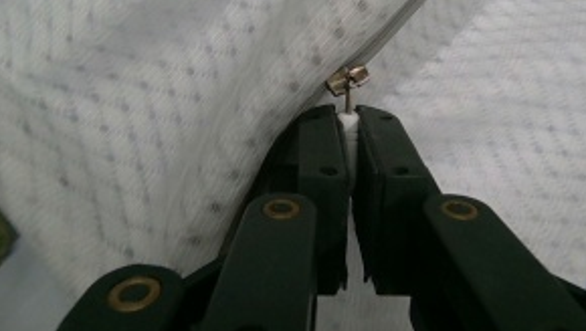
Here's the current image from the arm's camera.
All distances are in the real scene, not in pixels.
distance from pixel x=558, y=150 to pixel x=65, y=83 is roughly 13 centimetres
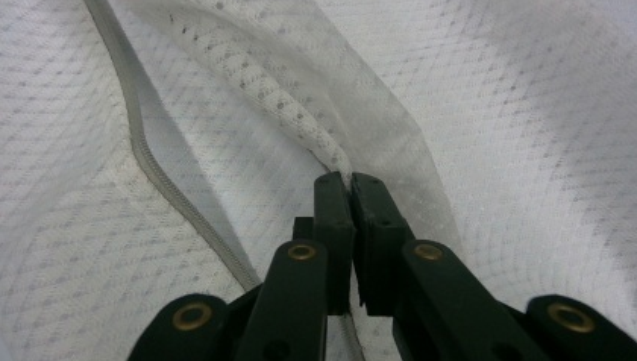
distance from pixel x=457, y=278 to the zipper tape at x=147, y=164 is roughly 10 centimetres
